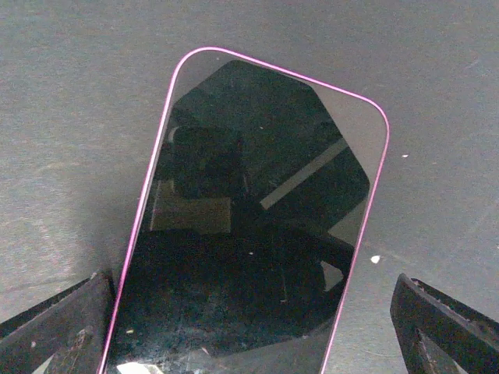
Operator: How much should the hand move up or down, in its own frame, to line up with the phone at (267, 157)?
A: 3.7 centimetres up B: 3.7 centimetres down
Robot: A
Operator: How far laterally do the gripper fingers have to travel to be aligned with the phone at (267, 157)?
Robot: 0.5 centimetres right
